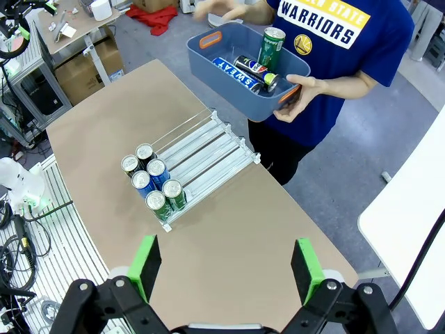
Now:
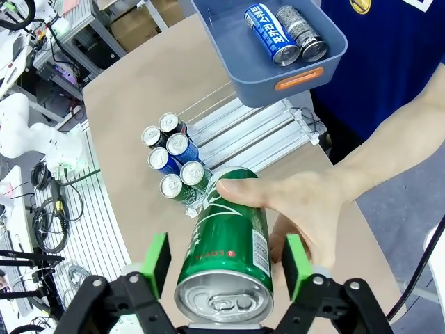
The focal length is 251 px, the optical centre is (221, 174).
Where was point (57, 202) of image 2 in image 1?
[23, 238]
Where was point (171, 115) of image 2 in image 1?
[146, 146]
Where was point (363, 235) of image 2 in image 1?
[308, 225]
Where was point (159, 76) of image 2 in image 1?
[121, 117]
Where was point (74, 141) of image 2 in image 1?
[37, 178]
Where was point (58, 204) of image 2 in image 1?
[24, 240]
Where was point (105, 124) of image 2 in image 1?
[73, 160]
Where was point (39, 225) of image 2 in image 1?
[3, 264]
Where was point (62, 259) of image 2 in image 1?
[34, 295]
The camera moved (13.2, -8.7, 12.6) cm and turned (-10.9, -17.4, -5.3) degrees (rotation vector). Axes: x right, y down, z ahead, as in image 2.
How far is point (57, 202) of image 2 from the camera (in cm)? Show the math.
Same point in image 1: (23, 238)
Lens distortion: too large to triangulate
Depth by eye ≈ 88.7 cm
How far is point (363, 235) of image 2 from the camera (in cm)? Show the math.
Same point in image 1: (308, 225)
Lens distortion: too large to triangulate
Depth by eye ≈ 52.4 cm
